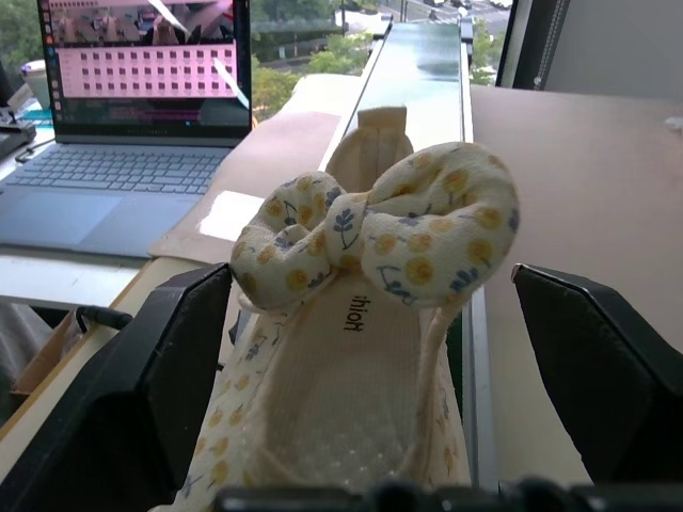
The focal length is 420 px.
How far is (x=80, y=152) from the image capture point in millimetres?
551

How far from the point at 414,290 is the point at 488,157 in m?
0.03

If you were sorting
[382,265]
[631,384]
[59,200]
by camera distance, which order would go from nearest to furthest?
[631,384], [382,265], [59,200]

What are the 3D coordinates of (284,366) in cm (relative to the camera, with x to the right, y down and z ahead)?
(-1.4, 2.7, 10.6)

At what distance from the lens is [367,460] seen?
0.09 metres

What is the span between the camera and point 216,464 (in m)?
0.10

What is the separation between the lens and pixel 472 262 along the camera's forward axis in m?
0.08

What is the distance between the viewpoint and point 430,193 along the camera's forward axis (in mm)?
95

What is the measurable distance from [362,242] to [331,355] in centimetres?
2.9

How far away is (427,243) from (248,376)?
61 millimetres

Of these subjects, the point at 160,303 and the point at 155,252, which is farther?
the point at 155,252

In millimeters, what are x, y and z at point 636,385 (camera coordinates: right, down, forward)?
(46, 20, 64)

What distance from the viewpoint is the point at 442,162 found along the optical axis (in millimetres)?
96

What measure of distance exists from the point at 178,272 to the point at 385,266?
220 millimetres

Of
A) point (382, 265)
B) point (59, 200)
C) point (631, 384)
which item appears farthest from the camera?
point (59, 200)

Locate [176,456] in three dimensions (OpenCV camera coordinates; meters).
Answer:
(-0.027, 0.033, 0.069)

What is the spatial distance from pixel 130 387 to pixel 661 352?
8.0cm

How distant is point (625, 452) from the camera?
0.07 meters

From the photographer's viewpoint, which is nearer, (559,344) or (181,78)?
(559,344)

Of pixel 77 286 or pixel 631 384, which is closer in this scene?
pixel 631 384

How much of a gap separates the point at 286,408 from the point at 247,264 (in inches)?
1.44

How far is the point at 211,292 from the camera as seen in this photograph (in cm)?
9.1

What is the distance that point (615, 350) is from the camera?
6.9 cm
